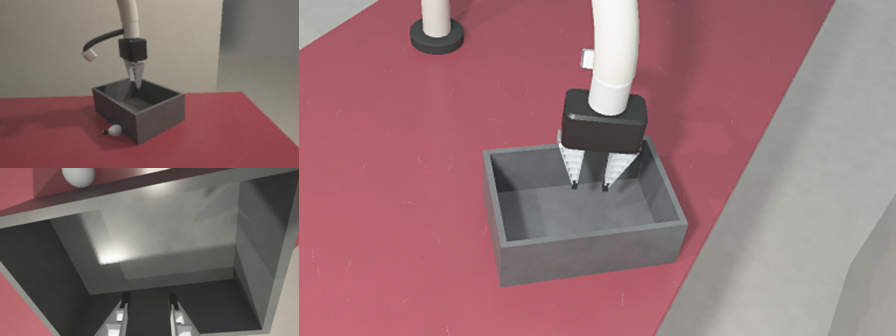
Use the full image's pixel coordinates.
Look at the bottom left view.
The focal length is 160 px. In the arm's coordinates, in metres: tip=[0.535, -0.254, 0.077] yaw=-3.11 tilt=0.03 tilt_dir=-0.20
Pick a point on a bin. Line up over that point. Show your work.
Bin: pixel (157, 250)
Going straight down, the gripper lands at: (153, 249)
Error right in the picture ≈ 0.006 m
Error up in the picture ≈ -0.002 m
Picture right, in the arm's axes = (cos(yaw), sin(yaw)) = (cos(-3.11), sin(-3.11)) = (-1.000, -0.032)
Picture up, in the arm's axes = (-sin(yaw), cos(yaw)) = (0.032, -1.000)
Move = error right × picture right + error up × picture up = 0.006 × (-1.000, -0.032) + (-0.002) × (0.032, -1.000) = (-0.006, 0.002) m
Target = tip + move = (0.535, -0.254) + (-0.006, 0.002) = (0.529, -0.252) m
Distance to move = √((-0.006)² + 0.002²) = 0.006 m
Lined up already (within 0.02 m)? 0.006 < 0.02, so yes
